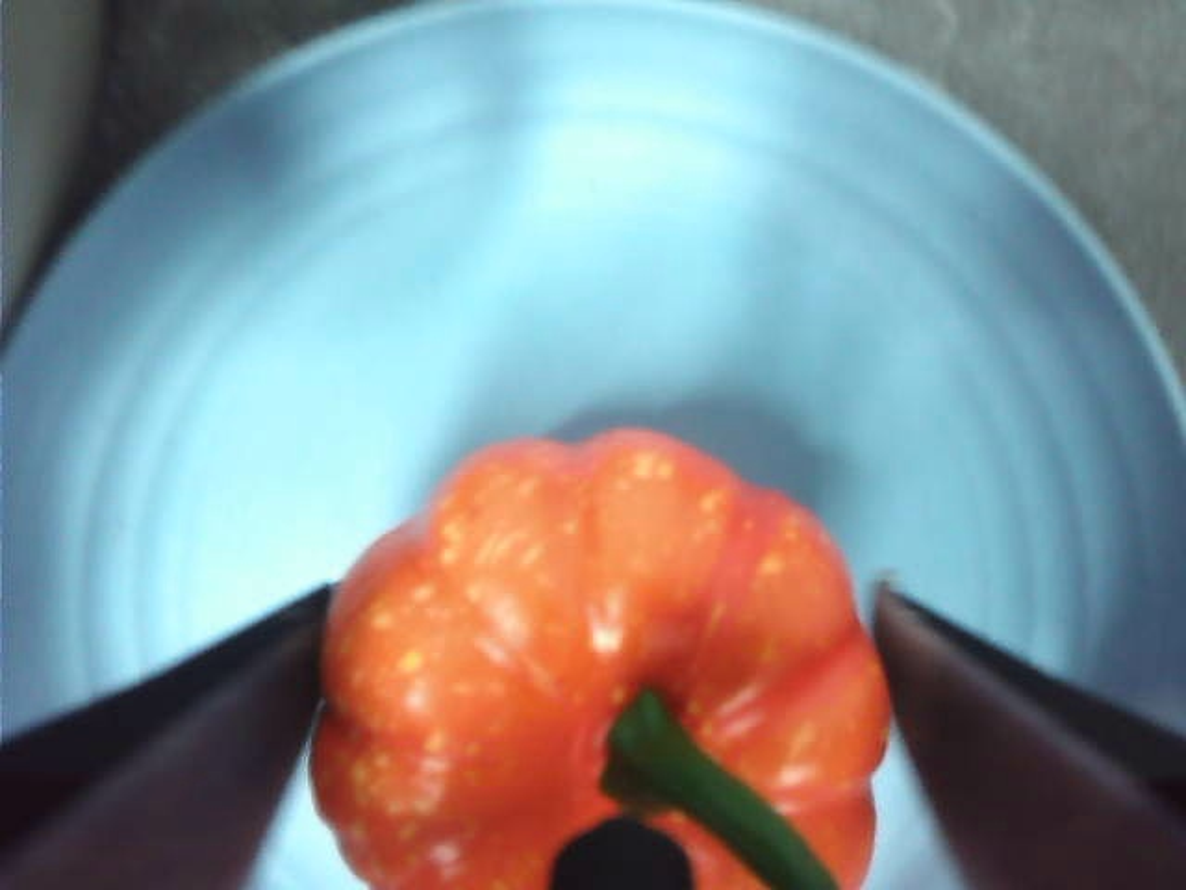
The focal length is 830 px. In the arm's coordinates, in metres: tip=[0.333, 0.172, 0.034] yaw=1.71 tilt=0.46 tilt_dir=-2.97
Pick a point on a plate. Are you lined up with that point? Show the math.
Plate: at (475, 223)
Spot straight below the gripper: (607, 604)
Offset right in the image ≈ -0.027 m
Offset up in the image ≈ 0.068 m
Image right, in the arm's axes = (cos(yaw), sin(yaw)) = (cos(1.71), sin(1.71)) = (-0.139, 0.990)
Image up, in the arm's axes = (-sin(yaw), cos(yaw)) = (-0.990, -0.139)
Move = offset right · image right + offset up · image up = -0.027 · (-0.139, 0.990) + 0.068 · (-0.990, -0.139) = (-0.064, -0.036) m
New position = tip + move = (0.333, 0.172) + (-0.064, -0.036) = (0.269, 0.136) m
Length of the move = √((-0.064)² + (-0.036)²) = 0.073 m
Lined up (within 0.02 m)? 0.073 ≥ 0.02, so no
